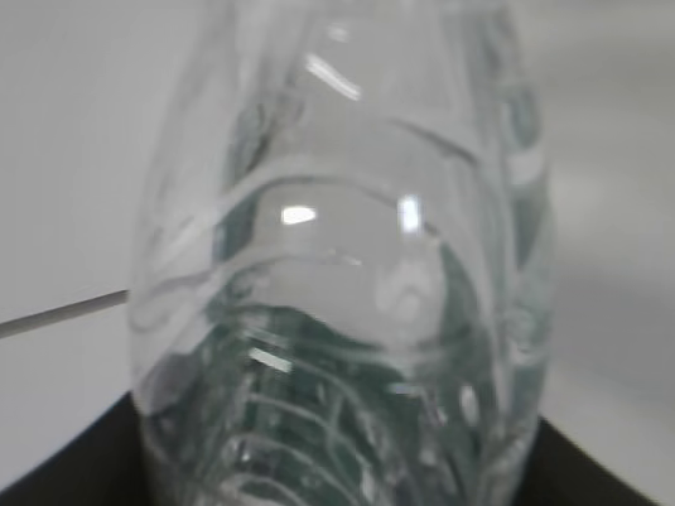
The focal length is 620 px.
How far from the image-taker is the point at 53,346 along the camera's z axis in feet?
1.133

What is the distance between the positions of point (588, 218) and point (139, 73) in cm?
25.6

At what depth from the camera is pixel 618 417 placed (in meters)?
0.254

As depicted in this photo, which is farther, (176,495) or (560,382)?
(560,382)

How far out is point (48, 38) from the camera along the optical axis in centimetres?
32.1

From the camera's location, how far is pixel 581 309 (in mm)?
256

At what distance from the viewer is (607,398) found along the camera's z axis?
0.840 feet

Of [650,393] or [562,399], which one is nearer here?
[650,393]

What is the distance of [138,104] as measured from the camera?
356mm

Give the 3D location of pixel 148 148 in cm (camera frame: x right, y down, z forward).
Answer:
(-11.2, -6.2, 36.3)

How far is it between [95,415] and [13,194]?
0.452 feet

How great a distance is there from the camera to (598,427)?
26.2 centimetres

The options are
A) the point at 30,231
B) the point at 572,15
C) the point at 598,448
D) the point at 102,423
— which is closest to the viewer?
the point at 102,423

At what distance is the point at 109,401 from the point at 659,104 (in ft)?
1.061

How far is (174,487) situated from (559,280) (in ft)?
0.643

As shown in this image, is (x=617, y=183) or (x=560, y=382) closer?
(x=617, y=183)

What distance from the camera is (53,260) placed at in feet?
1.107

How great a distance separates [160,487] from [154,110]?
0.302 metres

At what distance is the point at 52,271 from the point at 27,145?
0.069m

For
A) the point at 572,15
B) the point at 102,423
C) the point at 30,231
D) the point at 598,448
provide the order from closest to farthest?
1. the point at 102,423
2. the point at 572,15
3. the point at 598,448
4. the point at 30,231

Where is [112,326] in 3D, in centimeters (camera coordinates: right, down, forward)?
(-13.2, 4.3, 36.5)

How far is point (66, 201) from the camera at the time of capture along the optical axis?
338 millimetres

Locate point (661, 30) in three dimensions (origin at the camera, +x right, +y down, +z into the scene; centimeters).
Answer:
(10.7, -7.4, 20.8)
